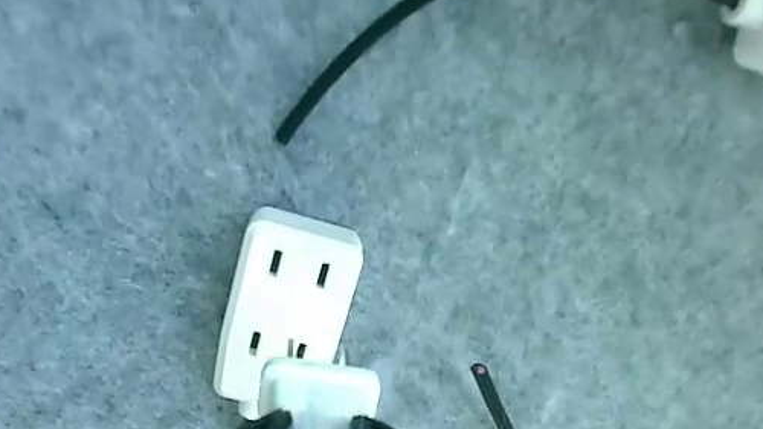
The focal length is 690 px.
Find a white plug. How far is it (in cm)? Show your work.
Position in the image: (296, 275)
Edge pixels: (228, 305), (341, 333)
Size in pixels = sqrt((341 - 228)^2 + (333 - 305)^2) = 116 px
Real size ≈ 3.0 cm
Depth = focal length * real size / size in pixels = 690 * 3.0 / 116 = 17.8 cm
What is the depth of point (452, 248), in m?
0.191
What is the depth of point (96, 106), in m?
0.173
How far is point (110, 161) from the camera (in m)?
0.177
